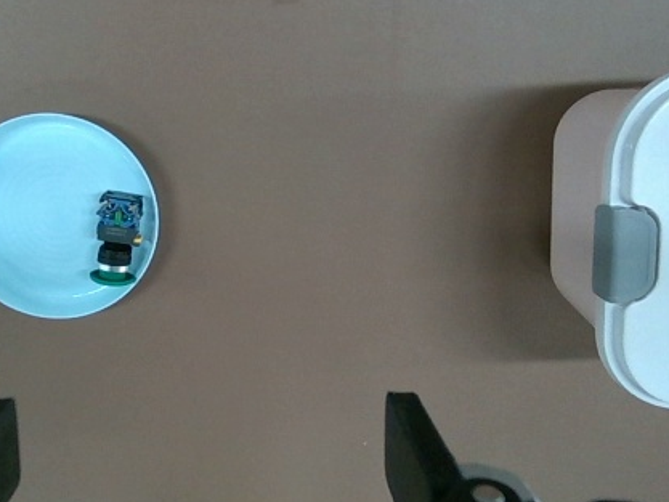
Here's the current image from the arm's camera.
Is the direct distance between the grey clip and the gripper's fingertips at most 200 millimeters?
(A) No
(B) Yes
A
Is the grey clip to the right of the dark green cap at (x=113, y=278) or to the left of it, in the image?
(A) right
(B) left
A
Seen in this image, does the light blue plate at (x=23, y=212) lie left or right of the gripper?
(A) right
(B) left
B
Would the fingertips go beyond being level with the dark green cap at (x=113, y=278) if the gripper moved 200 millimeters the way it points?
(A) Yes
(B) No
B
